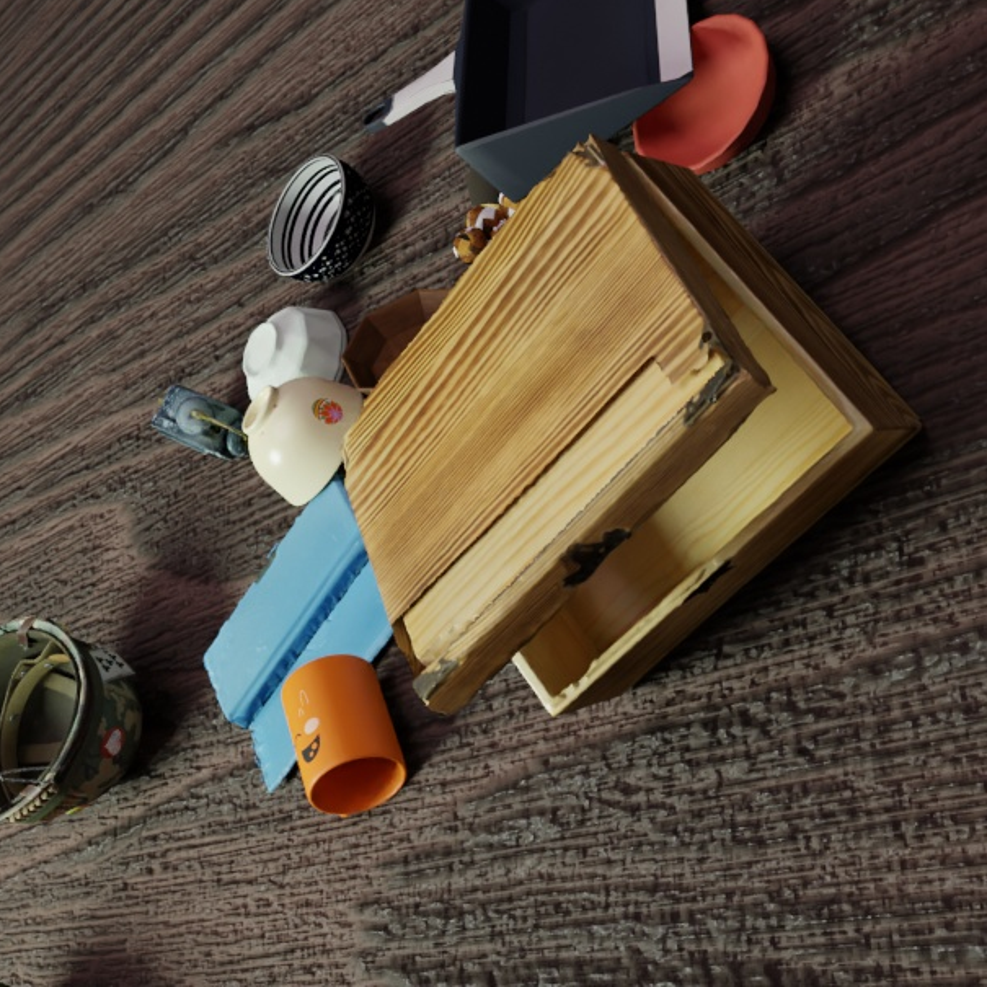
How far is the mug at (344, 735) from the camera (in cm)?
117.1
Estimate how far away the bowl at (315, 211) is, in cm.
141.1
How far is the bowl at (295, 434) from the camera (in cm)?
132.4
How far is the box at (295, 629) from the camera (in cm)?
128.4
